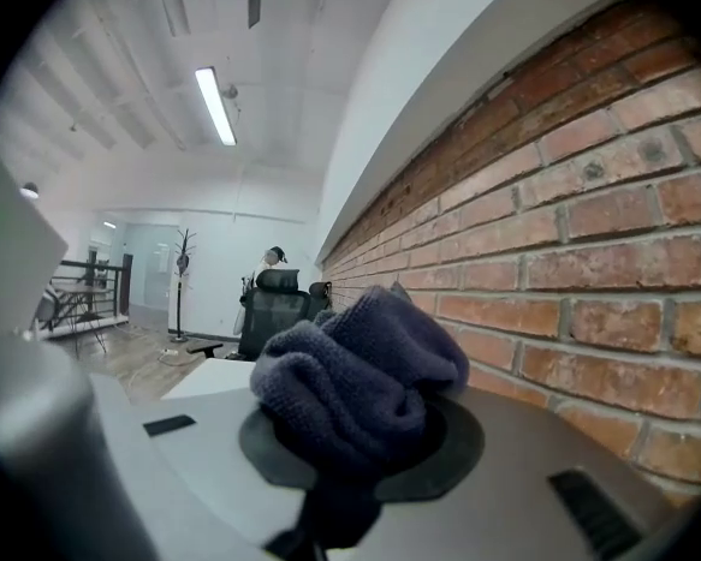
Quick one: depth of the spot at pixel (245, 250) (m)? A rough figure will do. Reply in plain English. The camera is 2.9m from the spot at pixel (245, 250).
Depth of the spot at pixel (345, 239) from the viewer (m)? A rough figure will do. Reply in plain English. Depth: 1.4m.
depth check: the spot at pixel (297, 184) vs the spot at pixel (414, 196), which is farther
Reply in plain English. I'd go with the spot at pixel (297, 184).
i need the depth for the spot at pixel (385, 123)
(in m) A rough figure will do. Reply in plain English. Maybe 0.4m.
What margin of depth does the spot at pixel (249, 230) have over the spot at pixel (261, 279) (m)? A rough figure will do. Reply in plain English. Roughly 1.6m farther from the camera.
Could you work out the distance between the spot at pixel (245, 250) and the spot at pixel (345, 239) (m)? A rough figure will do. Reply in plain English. Roughly 2.3m.
